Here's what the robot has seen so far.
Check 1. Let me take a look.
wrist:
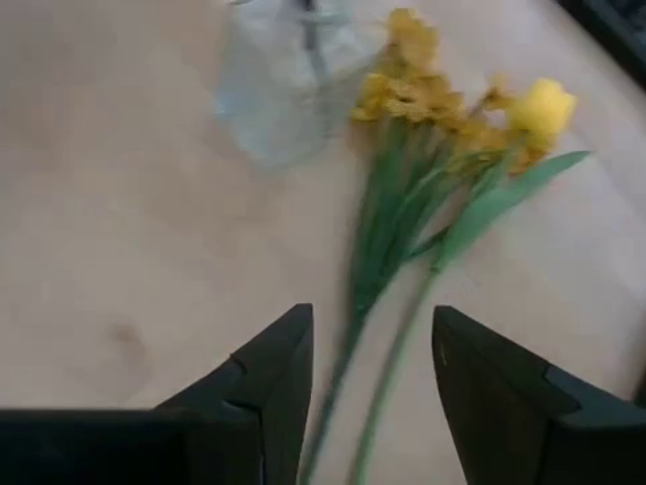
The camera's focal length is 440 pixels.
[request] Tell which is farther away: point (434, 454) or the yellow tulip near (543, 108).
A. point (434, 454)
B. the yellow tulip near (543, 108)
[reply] B
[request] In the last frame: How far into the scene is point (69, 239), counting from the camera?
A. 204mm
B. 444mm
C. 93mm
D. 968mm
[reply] A
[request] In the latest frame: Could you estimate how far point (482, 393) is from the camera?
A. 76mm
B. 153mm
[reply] A
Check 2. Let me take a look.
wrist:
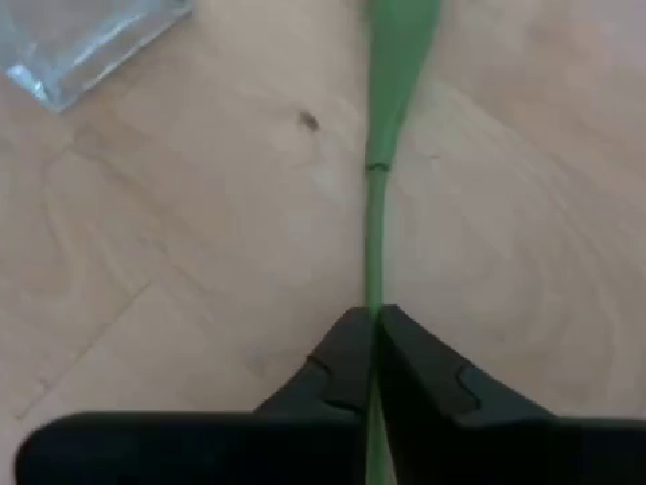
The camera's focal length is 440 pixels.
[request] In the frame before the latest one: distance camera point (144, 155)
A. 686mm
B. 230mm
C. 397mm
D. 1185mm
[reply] B
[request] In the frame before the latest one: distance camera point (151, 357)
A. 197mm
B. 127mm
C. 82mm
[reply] A
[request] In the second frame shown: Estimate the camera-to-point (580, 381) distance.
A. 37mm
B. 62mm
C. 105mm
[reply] C
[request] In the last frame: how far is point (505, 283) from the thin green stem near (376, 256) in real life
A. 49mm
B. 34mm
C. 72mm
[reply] B
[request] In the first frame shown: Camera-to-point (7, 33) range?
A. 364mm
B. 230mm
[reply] B
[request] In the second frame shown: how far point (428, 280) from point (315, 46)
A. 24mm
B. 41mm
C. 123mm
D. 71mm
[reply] D
